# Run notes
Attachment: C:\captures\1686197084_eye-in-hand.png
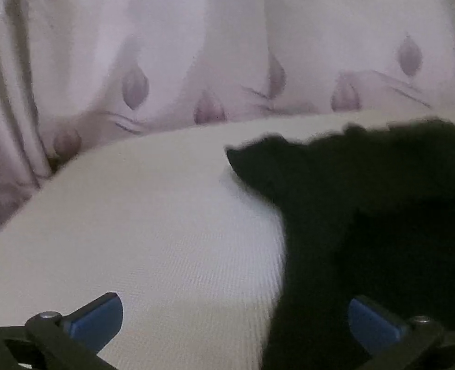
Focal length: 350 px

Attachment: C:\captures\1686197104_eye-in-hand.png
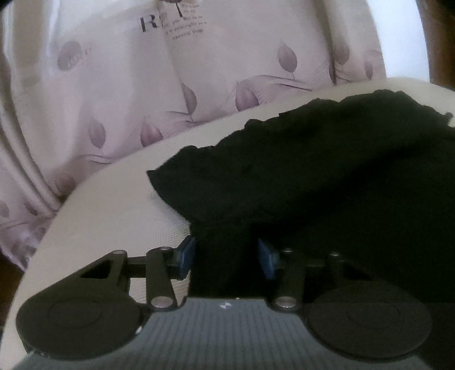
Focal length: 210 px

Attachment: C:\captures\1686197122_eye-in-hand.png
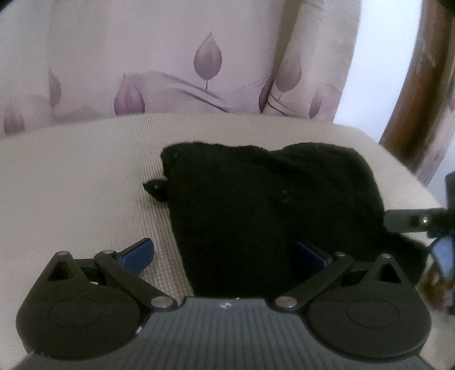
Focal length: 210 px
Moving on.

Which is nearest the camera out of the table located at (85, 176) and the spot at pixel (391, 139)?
the table located at (85, 176)
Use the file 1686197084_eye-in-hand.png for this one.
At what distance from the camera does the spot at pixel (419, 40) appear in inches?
21.6 inches
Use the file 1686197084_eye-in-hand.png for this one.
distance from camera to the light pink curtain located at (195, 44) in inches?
22.8 inches
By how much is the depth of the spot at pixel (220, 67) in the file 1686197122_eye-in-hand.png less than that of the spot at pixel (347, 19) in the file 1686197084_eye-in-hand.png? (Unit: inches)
7.5 inches
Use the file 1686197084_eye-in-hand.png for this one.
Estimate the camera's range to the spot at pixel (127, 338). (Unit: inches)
8.2 inches
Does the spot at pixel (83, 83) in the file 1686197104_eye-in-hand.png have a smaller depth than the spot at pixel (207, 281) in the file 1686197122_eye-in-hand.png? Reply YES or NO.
NO
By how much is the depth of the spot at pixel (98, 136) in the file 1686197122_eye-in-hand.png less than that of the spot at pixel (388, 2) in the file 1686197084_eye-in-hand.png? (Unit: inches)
10.0 inches
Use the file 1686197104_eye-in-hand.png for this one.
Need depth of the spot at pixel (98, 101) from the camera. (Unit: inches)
16.7 inches
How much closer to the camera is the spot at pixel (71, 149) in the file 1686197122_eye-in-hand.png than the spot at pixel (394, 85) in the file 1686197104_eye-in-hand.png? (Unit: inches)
7.3 inches
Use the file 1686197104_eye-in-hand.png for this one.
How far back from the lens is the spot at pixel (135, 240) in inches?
9.0 inches
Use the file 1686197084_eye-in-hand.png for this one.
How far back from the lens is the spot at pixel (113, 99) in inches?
24.4 inches
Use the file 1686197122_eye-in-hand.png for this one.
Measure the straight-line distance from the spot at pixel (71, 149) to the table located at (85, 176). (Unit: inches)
2.8 inches
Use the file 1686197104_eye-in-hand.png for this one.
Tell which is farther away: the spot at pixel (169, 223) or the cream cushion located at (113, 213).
the cream cushion located at (113, 213)
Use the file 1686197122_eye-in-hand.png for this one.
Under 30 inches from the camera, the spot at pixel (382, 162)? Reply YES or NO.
YES
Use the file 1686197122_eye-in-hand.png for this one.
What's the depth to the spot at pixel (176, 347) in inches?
1.6 inches
